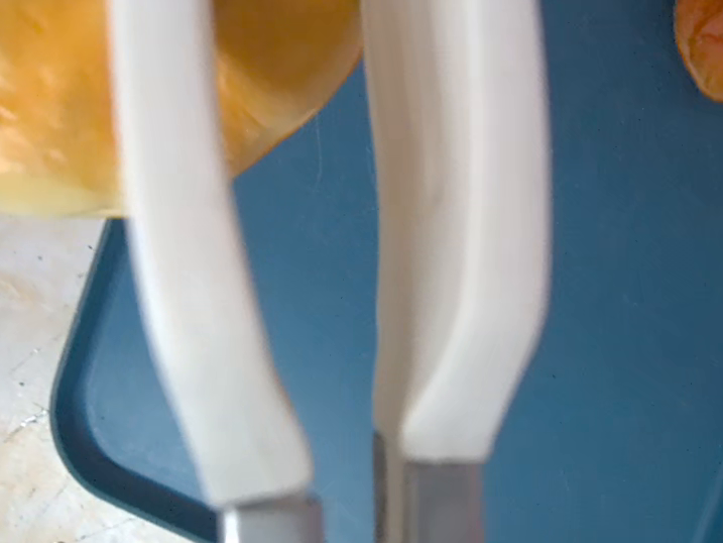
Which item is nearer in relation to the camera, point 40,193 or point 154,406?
point 40,193

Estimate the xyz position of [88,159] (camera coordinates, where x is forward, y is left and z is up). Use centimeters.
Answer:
(8.5, 3.5, 1.3)

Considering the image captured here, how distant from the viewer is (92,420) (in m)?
0.284

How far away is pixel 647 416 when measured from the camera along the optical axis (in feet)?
0.886

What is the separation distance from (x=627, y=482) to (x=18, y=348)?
0.836 ft

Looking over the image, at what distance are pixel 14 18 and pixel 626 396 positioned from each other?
0.251 meters

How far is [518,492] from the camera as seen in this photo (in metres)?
0.274

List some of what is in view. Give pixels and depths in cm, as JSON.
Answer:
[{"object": "dark blue tray", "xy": [680, 392], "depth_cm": 26.9}]

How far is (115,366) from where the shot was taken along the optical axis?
0.926 ft

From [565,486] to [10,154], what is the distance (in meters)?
0.245

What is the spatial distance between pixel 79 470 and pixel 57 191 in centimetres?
21.9

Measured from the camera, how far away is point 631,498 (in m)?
0.272

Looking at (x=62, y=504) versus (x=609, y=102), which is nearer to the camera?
(x=609, y=102)

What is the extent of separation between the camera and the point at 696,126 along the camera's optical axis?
0.265 m

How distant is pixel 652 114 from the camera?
26.5 cm

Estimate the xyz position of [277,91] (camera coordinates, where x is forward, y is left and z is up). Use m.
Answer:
(0.094, 0.012, 0.024)

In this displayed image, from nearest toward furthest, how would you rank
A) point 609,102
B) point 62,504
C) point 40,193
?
point 40,193, point 609,102, point 62,504

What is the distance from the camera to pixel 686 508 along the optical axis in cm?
27.1
